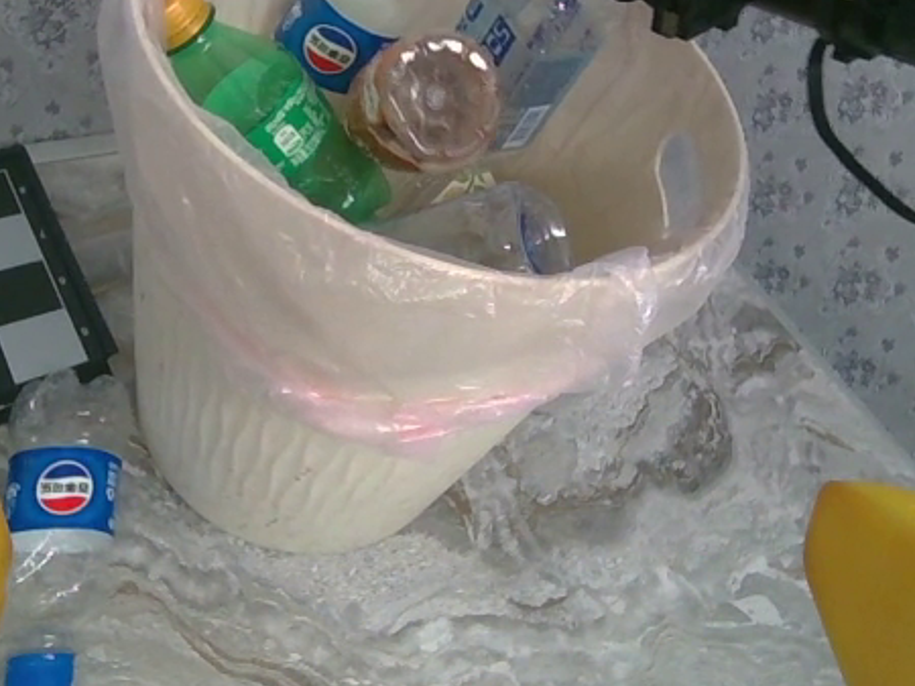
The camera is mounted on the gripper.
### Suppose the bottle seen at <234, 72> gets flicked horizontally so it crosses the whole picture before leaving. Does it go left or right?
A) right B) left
A

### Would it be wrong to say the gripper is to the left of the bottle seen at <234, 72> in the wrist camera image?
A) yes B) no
A

